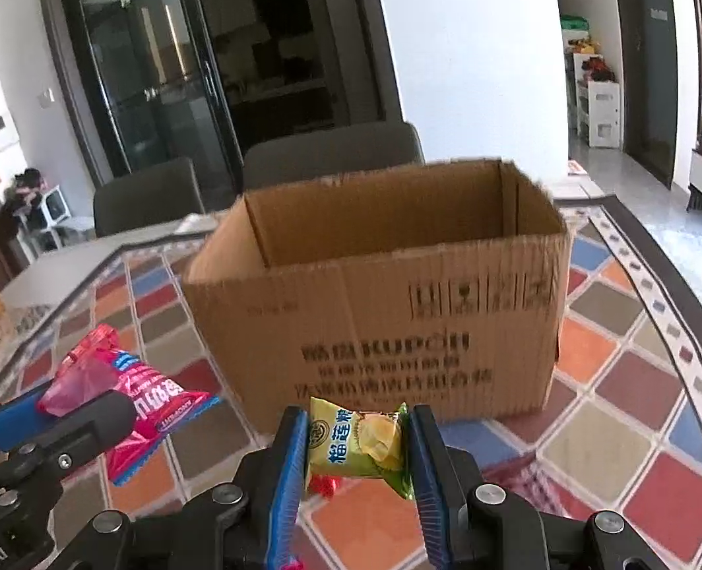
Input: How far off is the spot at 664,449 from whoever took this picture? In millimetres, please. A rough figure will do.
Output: approx. 212 mm
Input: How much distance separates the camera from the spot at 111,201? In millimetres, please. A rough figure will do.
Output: approx. 970 mm
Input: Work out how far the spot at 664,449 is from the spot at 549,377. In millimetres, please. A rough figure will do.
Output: approx. 112 mm
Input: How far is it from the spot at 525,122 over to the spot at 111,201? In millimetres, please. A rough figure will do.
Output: approx. 1351 mm
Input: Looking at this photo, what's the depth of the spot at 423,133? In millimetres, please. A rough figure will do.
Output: approx. 1363 mm
